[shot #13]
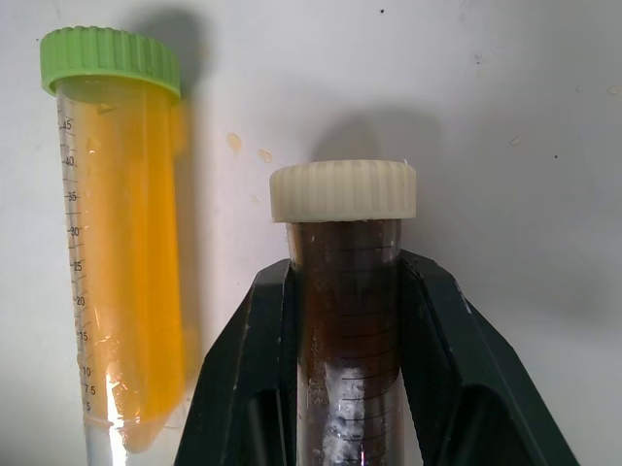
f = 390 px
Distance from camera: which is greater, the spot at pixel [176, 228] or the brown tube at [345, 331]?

the spot at pixel [176, 228]

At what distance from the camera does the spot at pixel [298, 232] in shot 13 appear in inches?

3.4 inches

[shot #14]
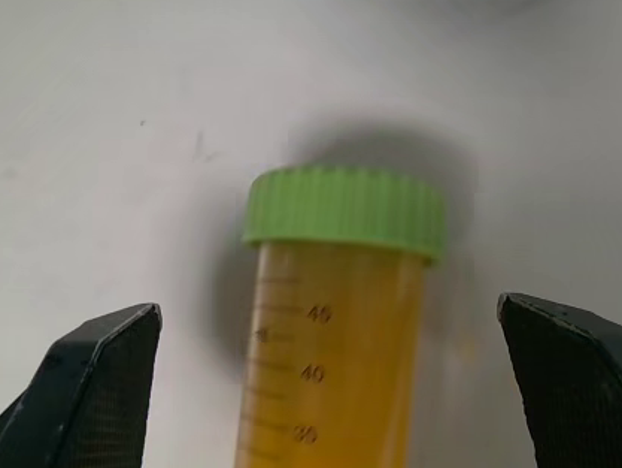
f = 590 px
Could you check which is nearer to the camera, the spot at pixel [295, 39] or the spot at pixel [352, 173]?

the spot at pixel [352, 173]

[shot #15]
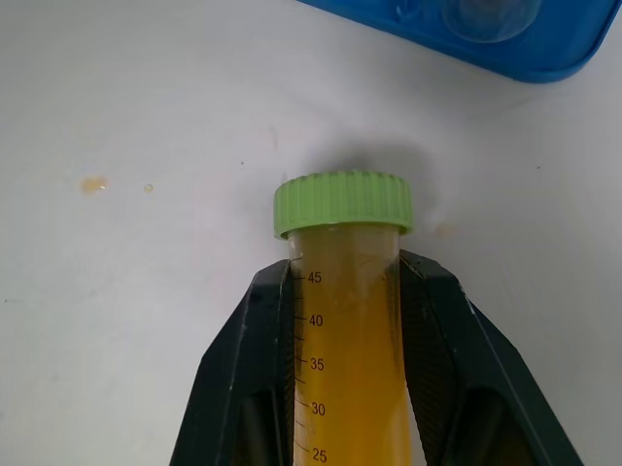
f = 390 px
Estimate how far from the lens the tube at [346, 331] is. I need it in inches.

3.3 inches

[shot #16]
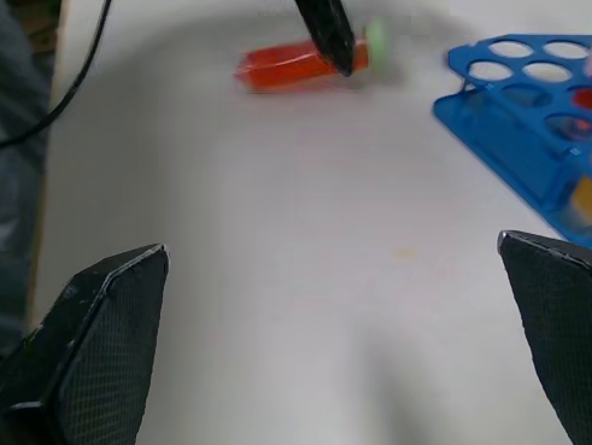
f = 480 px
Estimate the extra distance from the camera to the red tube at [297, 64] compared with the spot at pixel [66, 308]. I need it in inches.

11.6 inches

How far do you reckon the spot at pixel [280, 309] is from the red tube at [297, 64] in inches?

8.0 inches

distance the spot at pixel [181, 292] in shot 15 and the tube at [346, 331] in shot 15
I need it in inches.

2.6 inches

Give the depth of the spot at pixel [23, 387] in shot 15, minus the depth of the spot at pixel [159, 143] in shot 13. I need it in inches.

1.0 inches

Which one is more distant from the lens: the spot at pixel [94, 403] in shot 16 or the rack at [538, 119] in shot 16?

the rack at [538, 119] in shot 16

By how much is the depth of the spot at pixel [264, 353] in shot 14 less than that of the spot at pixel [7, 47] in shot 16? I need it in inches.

34.8 inches

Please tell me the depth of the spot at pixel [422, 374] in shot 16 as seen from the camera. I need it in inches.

8.3 inches

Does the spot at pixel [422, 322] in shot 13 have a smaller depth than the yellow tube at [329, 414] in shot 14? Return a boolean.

true

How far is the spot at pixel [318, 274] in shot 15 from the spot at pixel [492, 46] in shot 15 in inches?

3.7 inches

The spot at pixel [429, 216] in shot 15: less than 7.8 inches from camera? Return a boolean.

true

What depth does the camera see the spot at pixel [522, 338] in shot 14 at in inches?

3.7 inches

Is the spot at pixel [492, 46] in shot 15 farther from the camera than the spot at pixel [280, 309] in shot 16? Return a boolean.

false

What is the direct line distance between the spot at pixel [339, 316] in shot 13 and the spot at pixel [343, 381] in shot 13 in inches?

0.6 inches

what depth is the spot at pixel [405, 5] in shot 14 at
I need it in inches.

5.3 inches

